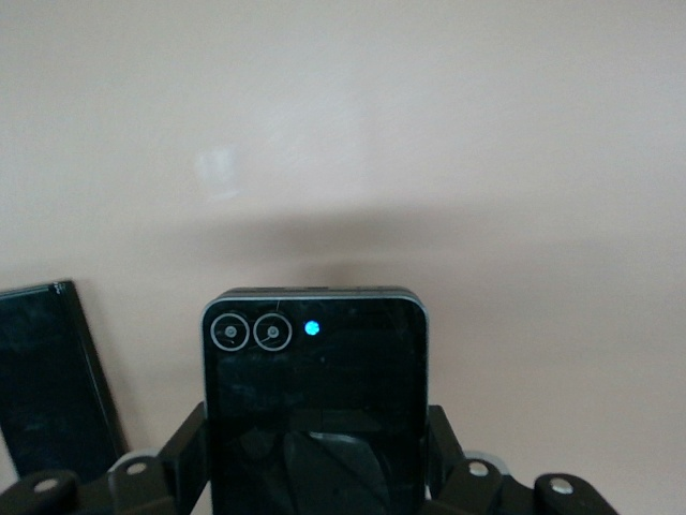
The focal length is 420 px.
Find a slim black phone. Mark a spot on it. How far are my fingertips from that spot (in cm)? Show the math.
Where the fingertips would meet: pixel (320, 419), depth ≈ 16.4 cm
Slim black phone: pixel (315, 370), depth ≈ 12.8 cm
Forward = object depth - fingertip depth = 12.8 - 16.4 = -3.6 cm
Right of the fingertips ≈ 0.1 cm
Down from the fingertips ≈ -2.9 cm
Straight-line distance = sqrt(forward^2 + right^2 + down^2) = sqrt((-3.6)^2 + 0.1^2 + (-2.9)^2) = 4.6 cm
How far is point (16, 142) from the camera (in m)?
0.250
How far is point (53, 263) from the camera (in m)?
0.266
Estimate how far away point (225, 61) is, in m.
0.244
